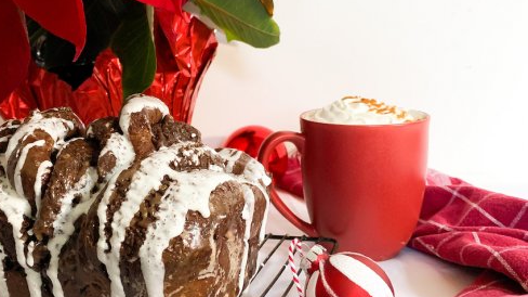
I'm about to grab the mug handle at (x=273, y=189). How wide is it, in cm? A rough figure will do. 3 centimeters
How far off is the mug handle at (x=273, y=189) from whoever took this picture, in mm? 686 millimeters
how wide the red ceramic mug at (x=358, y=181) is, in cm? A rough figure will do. 12 centimeters
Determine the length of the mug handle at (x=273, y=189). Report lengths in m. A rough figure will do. 0.08 meters
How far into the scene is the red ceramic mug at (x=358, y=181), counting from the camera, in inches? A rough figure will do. 26 inches
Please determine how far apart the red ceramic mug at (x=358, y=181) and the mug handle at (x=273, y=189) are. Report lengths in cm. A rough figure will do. 6 centimeters
